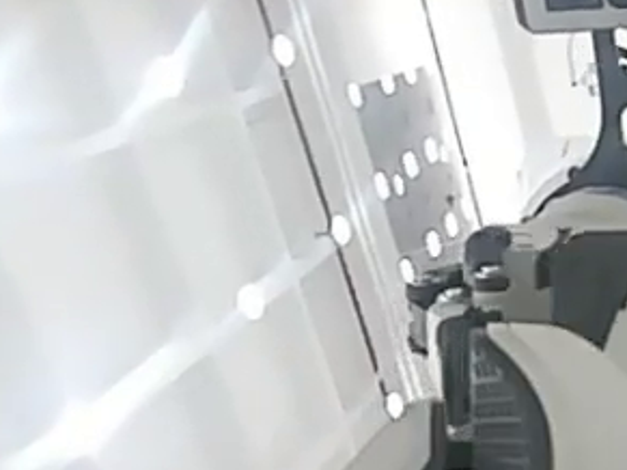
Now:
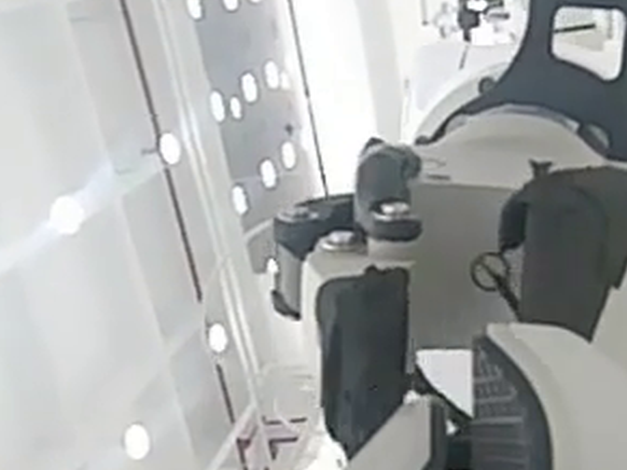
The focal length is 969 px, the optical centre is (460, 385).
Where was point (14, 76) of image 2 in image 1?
[197, 178]
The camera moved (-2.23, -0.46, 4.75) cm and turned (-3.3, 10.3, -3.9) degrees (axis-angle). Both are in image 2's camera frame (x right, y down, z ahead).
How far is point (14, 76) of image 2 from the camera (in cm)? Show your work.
In image 1: (197, 178)
Lens distortion: too large to triangulate
Depth ≈ 580.9 cm
